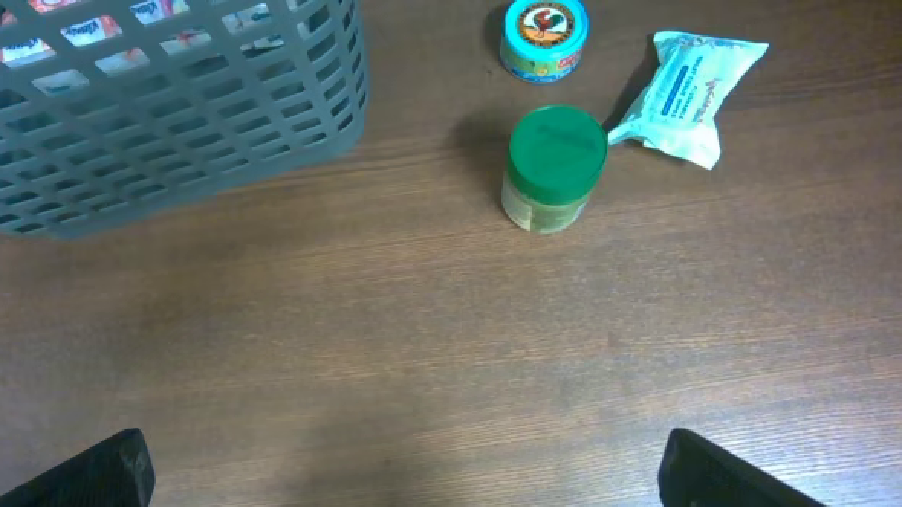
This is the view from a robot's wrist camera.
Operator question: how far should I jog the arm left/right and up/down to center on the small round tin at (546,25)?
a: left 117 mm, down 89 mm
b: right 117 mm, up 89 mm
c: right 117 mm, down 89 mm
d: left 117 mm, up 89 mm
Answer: b
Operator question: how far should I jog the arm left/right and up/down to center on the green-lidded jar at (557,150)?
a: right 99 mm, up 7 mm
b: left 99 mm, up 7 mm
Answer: a
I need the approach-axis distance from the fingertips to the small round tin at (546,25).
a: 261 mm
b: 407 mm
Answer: b
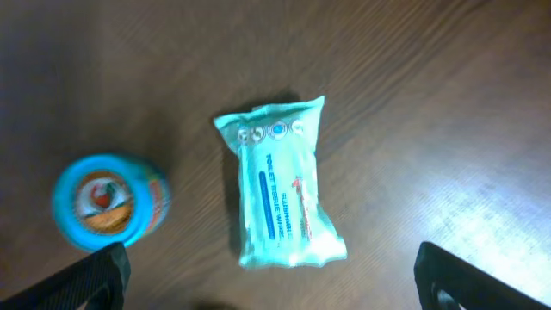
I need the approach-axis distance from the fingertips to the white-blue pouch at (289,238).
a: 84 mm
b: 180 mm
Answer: a
